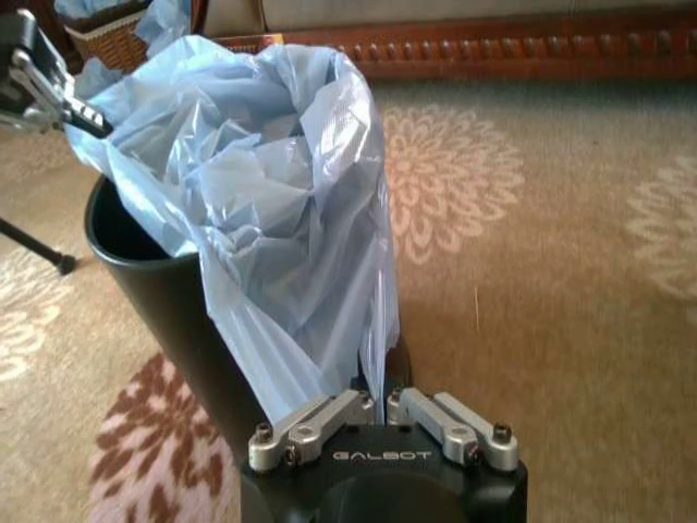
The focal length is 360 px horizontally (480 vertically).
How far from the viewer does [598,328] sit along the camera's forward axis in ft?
1.400

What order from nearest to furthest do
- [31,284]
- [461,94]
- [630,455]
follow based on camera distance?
[630,455]
[31,284]
[461,94]

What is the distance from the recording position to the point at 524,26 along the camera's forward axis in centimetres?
64.7

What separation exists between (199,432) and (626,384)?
48.9 centimetres

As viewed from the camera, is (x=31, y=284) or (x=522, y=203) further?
(x=31, y=284)

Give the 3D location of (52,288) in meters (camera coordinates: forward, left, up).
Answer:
(0.656, 0.559, -0.028)

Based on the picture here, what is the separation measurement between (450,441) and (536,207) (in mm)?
545

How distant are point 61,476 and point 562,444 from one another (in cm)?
56.8

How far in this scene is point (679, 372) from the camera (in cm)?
37.9

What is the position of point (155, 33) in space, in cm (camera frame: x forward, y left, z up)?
(116.2, 65.1, 58.2)

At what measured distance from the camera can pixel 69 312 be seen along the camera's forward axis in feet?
1.997

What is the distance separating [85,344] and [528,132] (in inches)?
33.47

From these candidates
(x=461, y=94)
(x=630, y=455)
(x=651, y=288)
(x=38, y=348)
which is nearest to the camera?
(x=630, y=455)

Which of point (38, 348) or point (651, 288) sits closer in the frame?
point (651, 288)

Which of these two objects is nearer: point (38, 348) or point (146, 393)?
point (146, 393)

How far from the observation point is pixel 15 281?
0.686 meters

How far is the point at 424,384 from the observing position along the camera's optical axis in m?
0.424

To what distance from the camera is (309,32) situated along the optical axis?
32.56 inches

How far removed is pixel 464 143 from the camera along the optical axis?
0.733 metres

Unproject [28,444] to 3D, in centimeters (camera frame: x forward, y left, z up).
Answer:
(45.7, 41.9, -17.1)

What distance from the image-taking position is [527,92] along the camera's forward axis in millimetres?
817

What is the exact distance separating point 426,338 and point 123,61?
1.395 meters

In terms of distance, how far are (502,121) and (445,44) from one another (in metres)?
0.175
